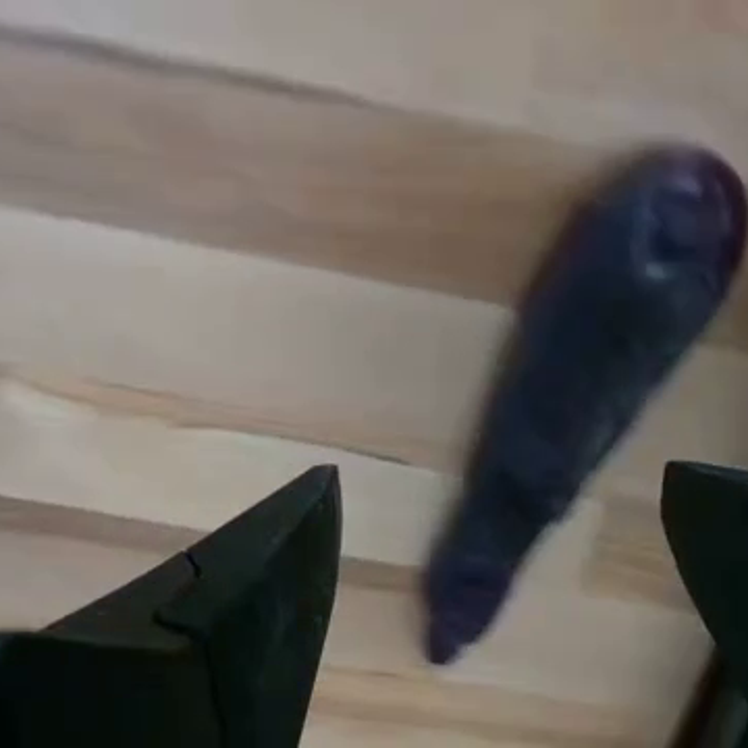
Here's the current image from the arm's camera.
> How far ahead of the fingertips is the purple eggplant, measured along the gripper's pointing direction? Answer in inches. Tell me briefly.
Approximately 2.4 inches.
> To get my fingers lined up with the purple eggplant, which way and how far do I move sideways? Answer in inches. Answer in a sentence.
It's 1.1 inches to the right.
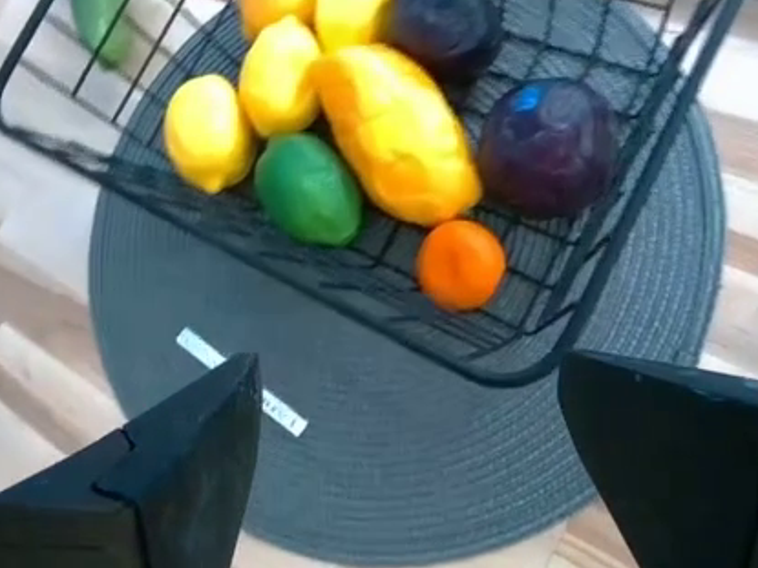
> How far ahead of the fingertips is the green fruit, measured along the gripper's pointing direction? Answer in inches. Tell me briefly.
Approximately 8.1 inches.
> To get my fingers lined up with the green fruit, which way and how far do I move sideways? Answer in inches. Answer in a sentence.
It's 1.5 inches to the left.
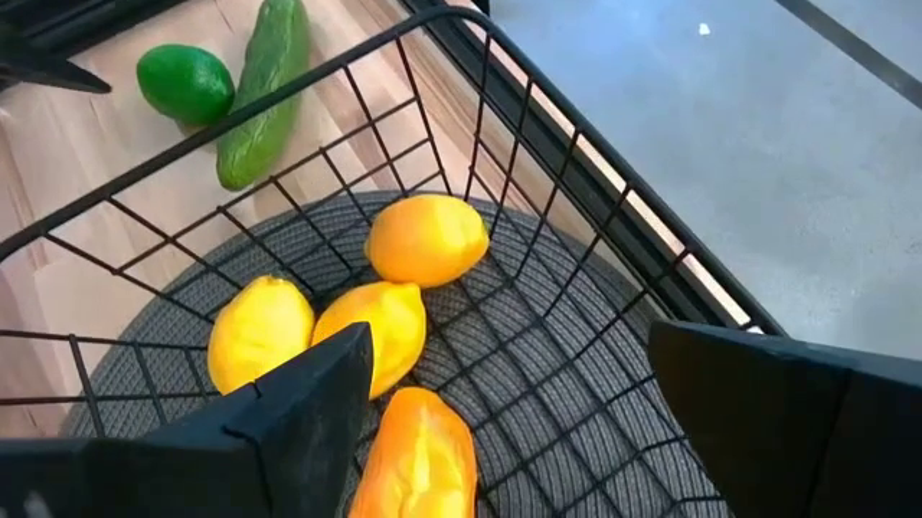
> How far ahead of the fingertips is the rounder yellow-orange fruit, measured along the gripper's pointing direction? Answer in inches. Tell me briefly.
Approximately 5.5 inches.
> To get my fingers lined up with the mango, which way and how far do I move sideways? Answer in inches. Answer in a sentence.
It's 1.3 inches to the left.
